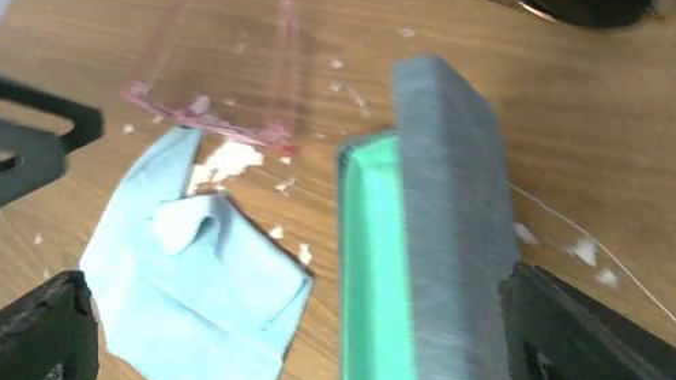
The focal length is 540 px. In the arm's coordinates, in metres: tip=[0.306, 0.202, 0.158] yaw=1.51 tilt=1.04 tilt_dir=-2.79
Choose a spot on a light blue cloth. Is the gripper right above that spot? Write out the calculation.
Light blue cloth: pixel (202, 300)
Where the gripper would land: (445, 323)
Offset right in the picture ≈ -0.173 m
Offset up in the picture ≈ 0.027 m
Picture right, in the arm's axes = (cos(yaw), sin(yaw)) = (cos(1.51), sin(1.51)) = (0.061, 0.998)
Picture up, in the arm's axes = (-sin(yaw), cos(yaw)) = (-0.998, 0.061)
Move = offset right * picture right + offset up * picture up = -0.173 * (0.061, 0.998) + 0.027 * (-0.998, 0.061) = (-0.037, -0.171) m
Goal = tip + move = (0.306, 0.202) + (-0.037, -0.171) = (0.269, 0.031) m
Distance to move = sqrt((-0.037)^2 + (-0.171)^2) = 0.175 m
Lined up (within 0.02 m)? 0.175 >= 0.02, so no
